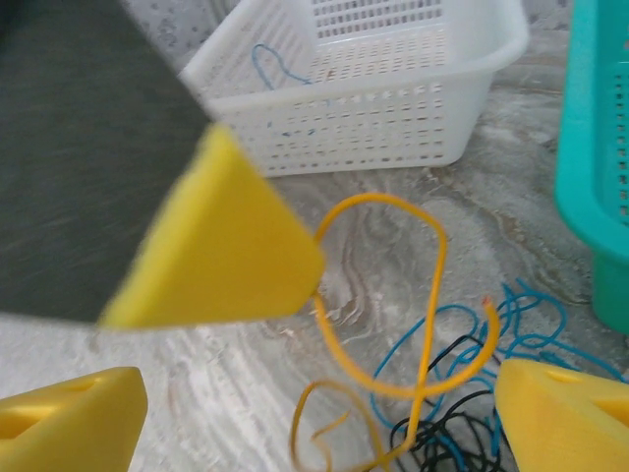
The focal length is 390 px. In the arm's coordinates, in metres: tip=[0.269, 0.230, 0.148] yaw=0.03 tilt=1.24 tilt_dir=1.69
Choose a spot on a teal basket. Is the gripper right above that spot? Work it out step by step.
Teal basket: at (593, 171)
Going straight down, the gripper lands at: (320, 381)
Gap right in the image ≈ 0.104 m
Gap up in the image ≈ 0.081 m
Image right, in the arm's axes = (cos(yaw), sin(yaw)) = (cos(0.03), sin(0.03)) = (1.000, 0.030)
Image up, in the arm's axes = (-sin(yaw), cos(yaw)) = (-0.030, 1.000)
Move = gap right × image right + gap up × image up = 0.104 × (1.000, 0.030) + 0.081 × (-0.030, 1.000) = (0.102, 0.084) m
Goal = tip + move = (0.269, 0.230) + (0.102, 0.084) = (0.371, 0.314) m
Distance to move = √(0.102² + 0.084²) = 0.132 m
Lined up (within 0.02 m)? 0.132 ≥ 0.02, so no
